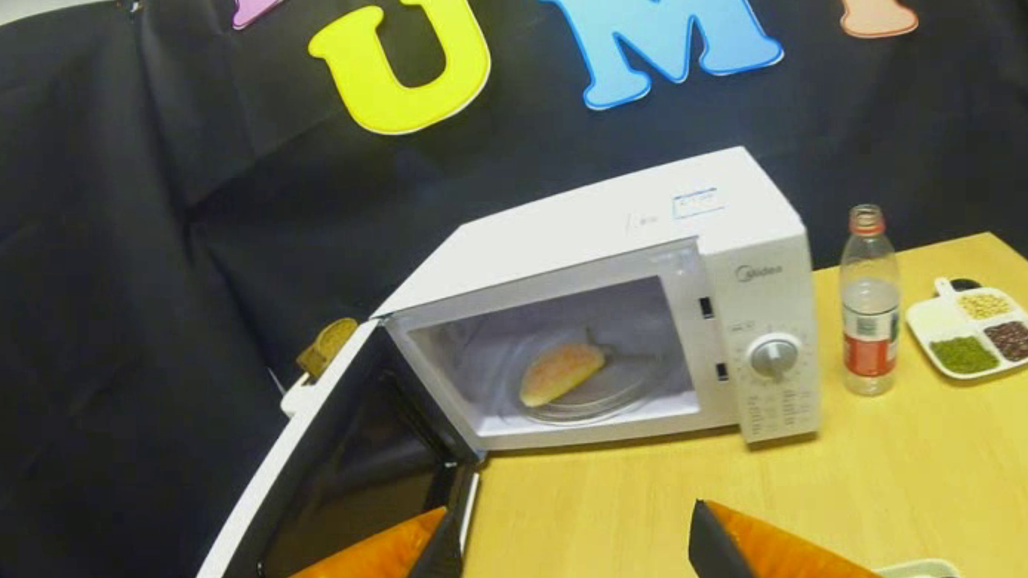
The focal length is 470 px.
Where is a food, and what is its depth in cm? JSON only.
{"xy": [562, 371], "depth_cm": 59.0}
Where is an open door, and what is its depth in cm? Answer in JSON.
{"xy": [344, 472], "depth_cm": 32.2}
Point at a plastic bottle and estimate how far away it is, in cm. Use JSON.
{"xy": [870, 301], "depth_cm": 37.1}
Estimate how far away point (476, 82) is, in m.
0.649
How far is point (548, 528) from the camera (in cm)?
43.6
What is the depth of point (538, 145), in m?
0.696
